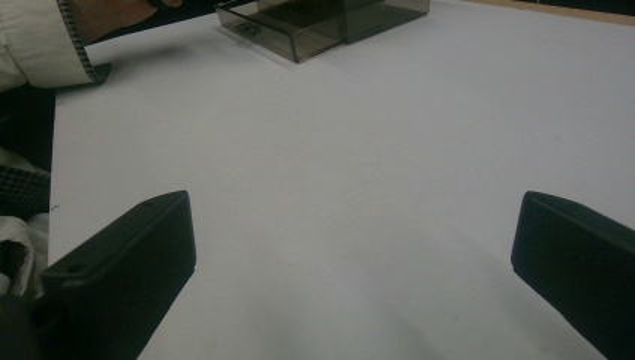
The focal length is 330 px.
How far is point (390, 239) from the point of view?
160 millimetres

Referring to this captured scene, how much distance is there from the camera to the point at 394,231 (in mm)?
163

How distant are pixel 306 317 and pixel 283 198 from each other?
0.074 metres

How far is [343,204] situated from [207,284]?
0.264 ft

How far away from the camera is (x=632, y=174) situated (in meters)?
0.171

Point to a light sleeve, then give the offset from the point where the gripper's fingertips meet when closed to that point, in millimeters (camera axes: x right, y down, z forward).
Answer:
(45, 45), offset (-285, -143, 216)

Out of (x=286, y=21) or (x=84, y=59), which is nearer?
(x=84, y=59)

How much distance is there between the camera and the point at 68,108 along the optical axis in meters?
0.316

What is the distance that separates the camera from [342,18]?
1.153 ft

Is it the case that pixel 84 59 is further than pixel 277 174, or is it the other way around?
pixel 84 59

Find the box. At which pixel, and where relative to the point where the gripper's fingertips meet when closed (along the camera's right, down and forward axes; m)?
(330,23), offset (0.005, -0.175, 0.238)

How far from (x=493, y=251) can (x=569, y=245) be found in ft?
0.263

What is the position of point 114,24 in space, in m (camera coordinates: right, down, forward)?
(-0.232, -0.178, 0.370)

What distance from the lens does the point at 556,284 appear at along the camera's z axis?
0.253ft

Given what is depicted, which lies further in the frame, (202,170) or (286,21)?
(286,21)

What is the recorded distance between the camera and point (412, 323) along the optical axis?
0.128 m

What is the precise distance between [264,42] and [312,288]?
1.076ft

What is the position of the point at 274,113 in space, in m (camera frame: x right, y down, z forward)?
(-0.035, -0.055, 0.270)

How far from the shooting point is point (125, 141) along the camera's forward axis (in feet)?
0.850
